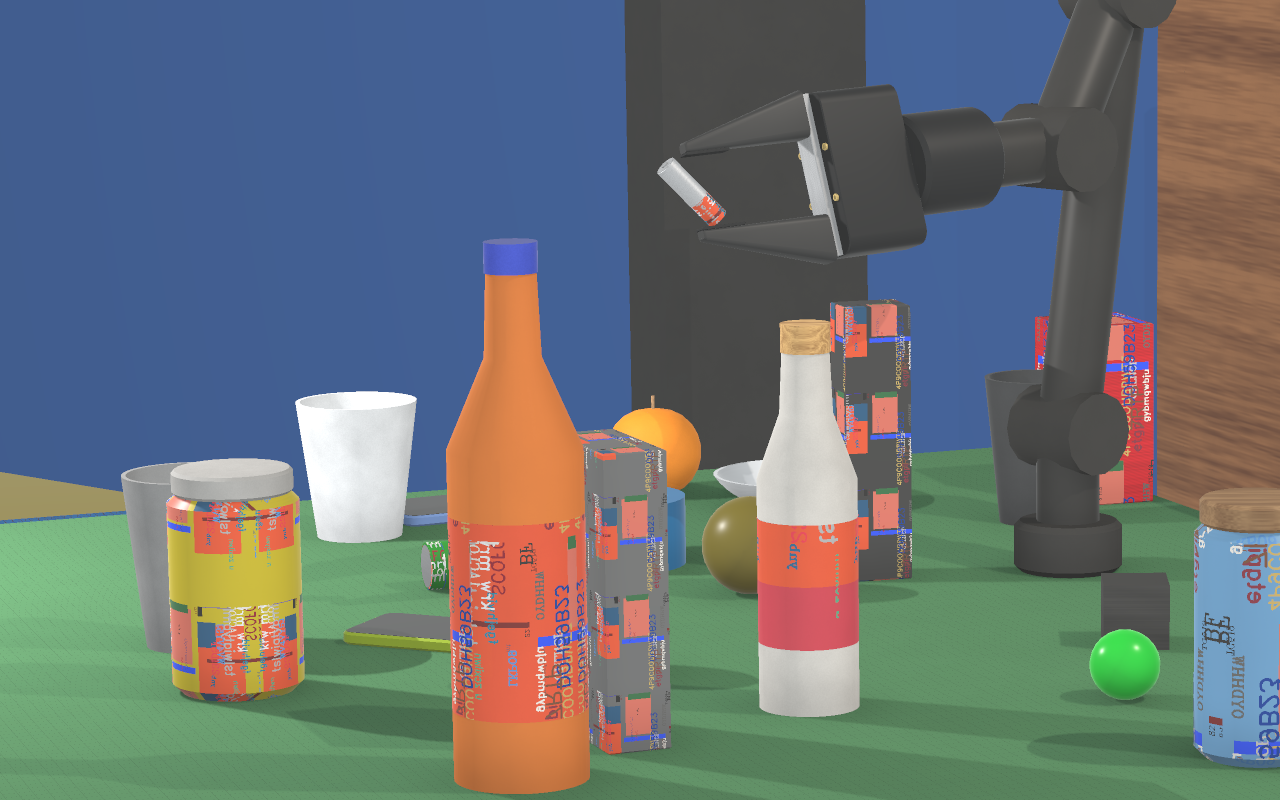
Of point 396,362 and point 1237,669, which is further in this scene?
point 396,362

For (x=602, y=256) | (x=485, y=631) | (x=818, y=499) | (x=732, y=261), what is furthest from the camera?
(x=602, y=256)

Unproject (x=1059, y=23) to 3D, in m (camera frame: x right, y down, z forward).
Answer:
(0.598, -0.537, 5.748)

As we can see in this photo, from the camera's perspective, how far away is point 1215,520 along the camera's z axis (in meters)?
2.232

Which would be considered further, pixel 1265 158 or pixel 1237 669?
pixel 1265 158

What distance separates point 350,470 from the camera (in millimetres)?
2940

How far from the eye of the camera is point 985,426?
19.458 feet

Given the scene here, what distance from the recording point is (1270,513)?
221.7 cm

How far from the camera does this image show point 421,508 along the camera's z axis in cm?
304.5

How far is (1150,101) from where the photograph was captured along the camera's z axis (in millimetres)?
5658

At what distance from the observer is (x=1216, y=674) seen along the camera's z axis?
224.0 cm

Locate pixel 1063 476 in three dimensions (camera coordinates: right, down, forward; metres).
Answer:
(0.292, 0.053, 2.782)

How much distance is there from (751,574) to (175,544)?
448mm

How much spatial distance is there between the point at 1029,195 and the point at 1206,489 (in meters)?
2.543

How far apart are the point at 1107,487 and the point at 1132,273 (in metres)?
2.695

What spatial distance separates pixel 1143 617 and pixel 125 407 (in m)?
4.891

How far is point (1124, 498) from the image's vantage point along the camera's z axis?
10.037ft
